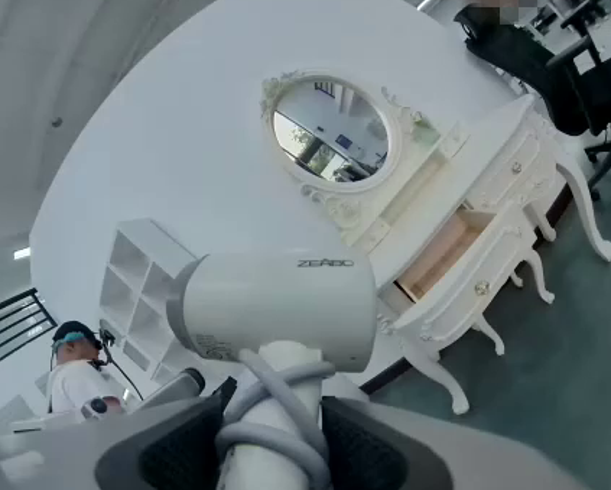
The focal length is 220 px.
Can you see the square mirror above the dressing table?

The mirror is oval, not square.

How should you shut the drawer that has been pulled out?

Push the middle of its front gently and straight inward until it sits flush.

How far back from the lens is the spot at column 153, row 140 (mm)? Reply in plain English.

Judging by eye, the spot at column 153, row 140 is 1069 millimeters from the camera.

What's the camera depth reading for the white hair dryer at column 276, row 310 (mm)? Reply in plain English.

The depth of the white hair dryer at column 276, row 310 is 99 millimeters.

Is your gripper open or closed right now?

It is closed around the handle of a white hair dryer.

